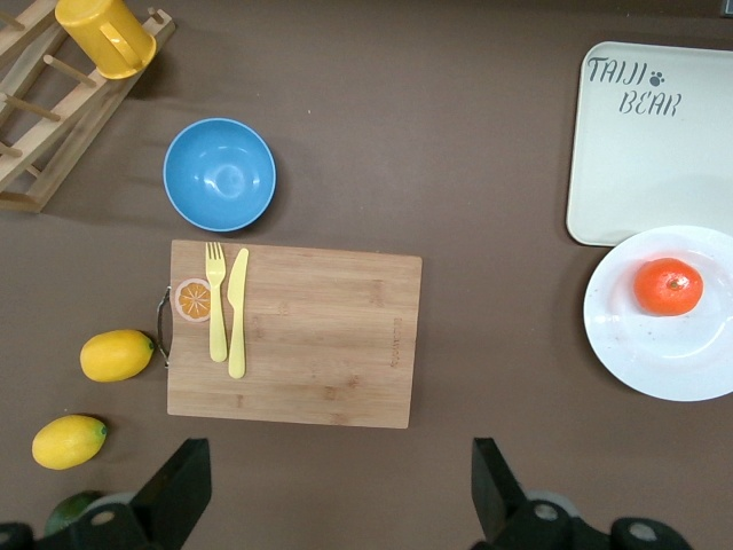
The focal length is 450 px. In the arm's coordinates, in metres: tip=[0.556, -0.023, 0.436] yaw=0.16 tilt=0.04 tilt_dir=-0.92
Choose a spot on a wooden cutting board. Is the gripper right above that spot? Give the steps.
Wooden cutting board: at (329, 314)
Where the gripper would land: (356, 286)
Error right in the image ≈ -0.036 m
Error up in the image ≈ -0.037 m
Image right, in the arm's axes = (cos(yaw), sin(yaw)) = (cos(0.16), sin(0.16)) = (0.987, 0.159)
Image up, in the arm's axes = (-sin(yaw), cos(yaw)) = (-0.159, 0.987)
Move = error right × image right + error up × image up = -0.036 × (0.987, 0.159) + (-0.037) × (-0.159, 0.987) = (-0.030, -0.042) m
Target = tip + move = (0.556, -0.023) + (-0.030, -0.042) = (0.526, -0.065) m
Distance to move = √((-0.030)² + (-0.042)²) = 0.052 m
Lined up (within 0.02 m)? 0.052 ≥ 0.02, so no
